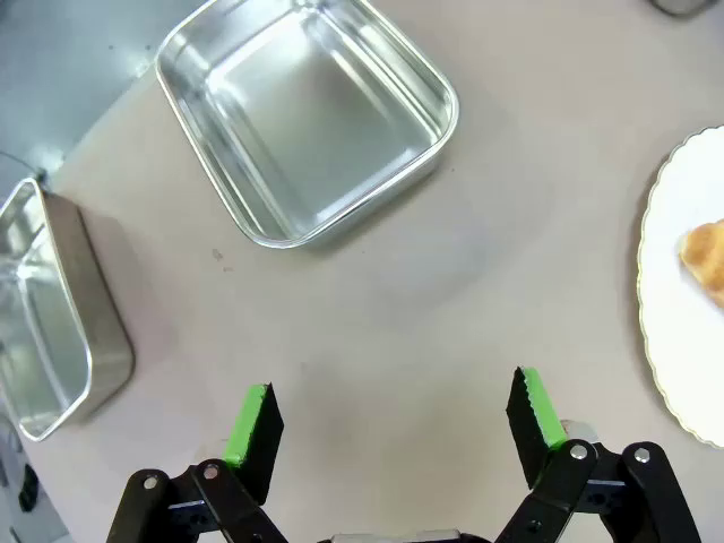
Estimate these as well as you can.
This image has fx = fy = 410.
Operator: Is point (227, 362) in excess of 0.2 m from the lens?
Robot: Yes
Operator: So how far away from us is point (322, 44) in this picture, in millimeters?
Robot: It's roughly 253 mm from the lens.
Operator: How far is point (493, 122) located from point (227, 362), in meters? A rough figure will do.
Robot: Around 0.23 m.
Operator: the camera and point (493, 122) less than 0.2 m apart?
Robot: No
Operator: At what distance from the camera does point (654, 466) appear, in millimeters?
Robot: 78 mm, roughly.
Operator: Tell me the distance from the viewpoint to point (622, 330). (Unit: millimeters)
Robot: Depth: 210 mm.
